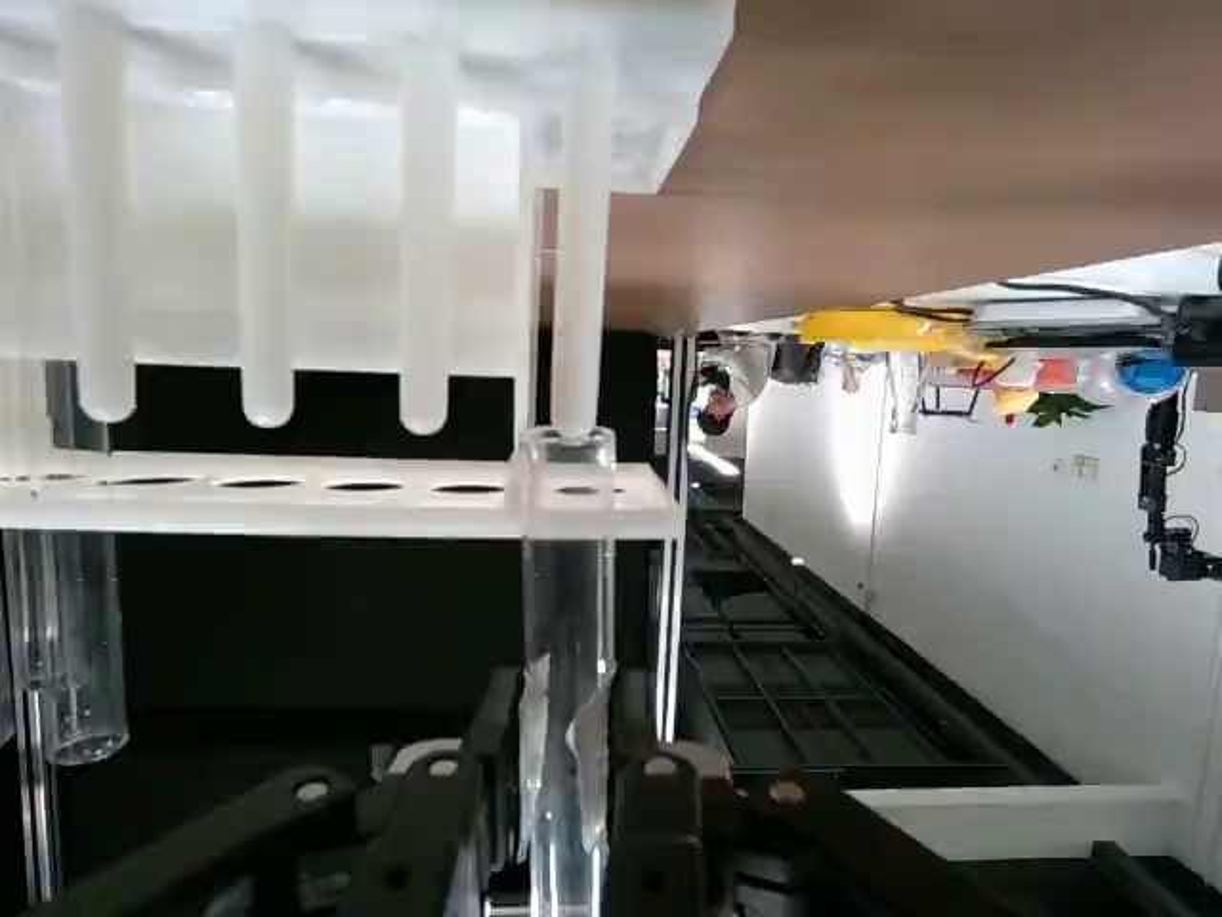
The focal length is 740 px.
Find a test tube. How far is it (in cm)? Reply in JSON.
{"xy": [566, 472], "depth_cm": 13.4}
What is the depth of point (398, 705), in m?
1.423
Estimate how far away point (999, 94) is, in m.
0.154
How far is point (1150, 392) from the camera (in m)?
0.801
